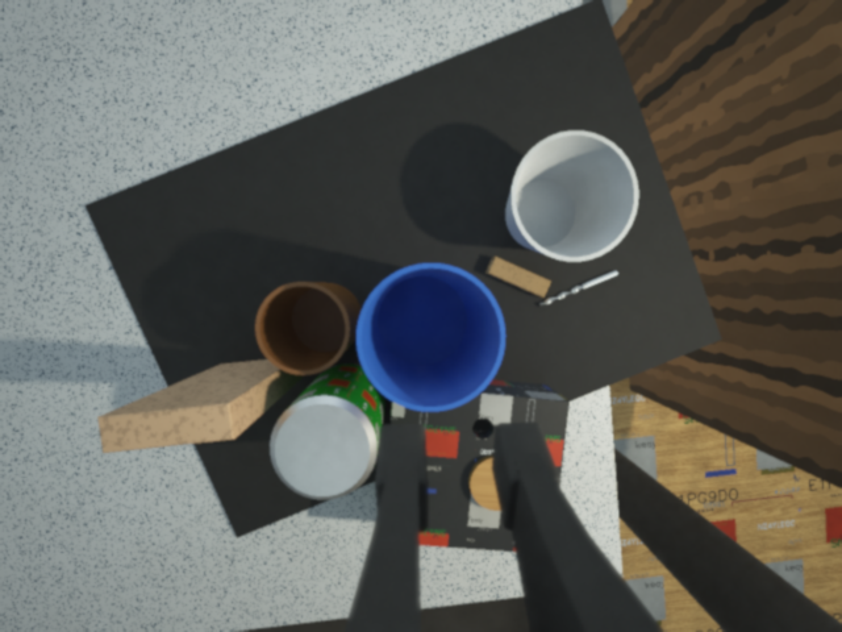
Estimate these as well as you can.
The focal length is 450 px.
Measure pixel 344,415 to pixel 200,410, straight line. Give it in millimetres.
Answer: 79
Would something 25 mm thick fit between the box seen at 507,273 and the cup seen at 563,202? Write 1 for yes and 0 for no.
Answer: 0
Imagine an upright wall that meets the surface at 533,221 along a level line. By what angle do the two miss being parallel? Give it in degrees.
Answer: 90
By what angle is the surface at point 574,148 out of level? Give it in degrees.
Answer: 80
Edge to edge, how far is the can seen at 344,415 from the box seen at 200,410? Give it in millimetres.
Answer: 11
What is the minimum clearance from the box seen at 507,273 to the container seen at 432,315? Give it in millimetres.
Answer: 27
